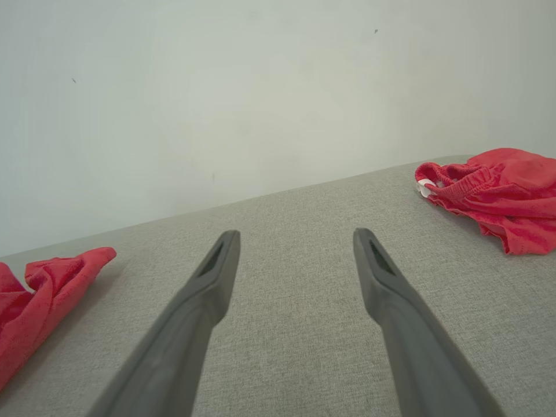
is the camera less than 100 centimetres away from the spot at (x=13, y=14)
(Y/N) Y
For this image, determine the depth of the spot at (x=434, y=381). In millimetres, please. Roughly 55 millimetres from the viewpoint.
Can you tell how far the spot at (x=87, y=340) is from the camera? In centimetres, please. Estimated at 26.2 centimetres.
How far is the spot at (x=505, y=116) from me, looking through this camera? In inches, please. About 22.7 inches.
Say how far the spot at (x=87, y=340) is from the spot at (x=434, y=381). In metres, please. 0.304 metres or so.
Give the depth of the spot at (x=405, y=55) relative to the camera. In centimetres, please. About 54.6 centimetres.
